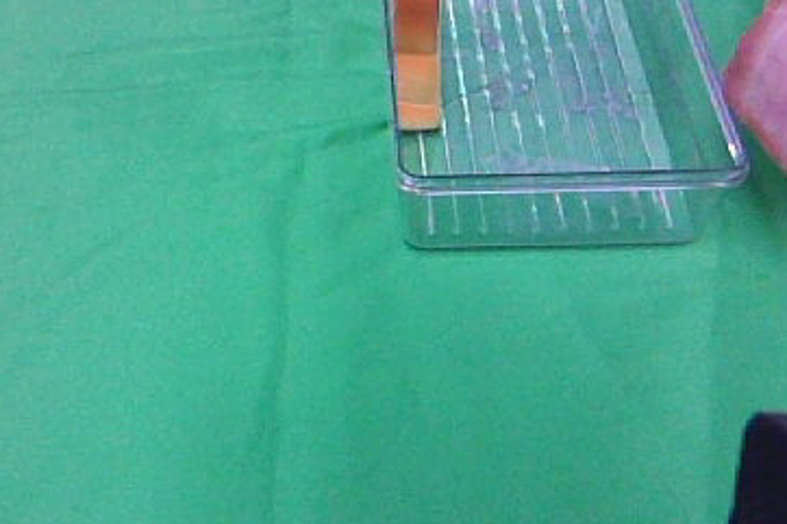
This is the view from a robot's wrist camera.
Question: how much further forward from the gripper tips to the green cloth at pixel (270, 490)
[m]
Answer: 0.221

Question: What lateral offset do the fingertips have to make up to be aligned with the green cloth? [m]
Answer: left 0.010

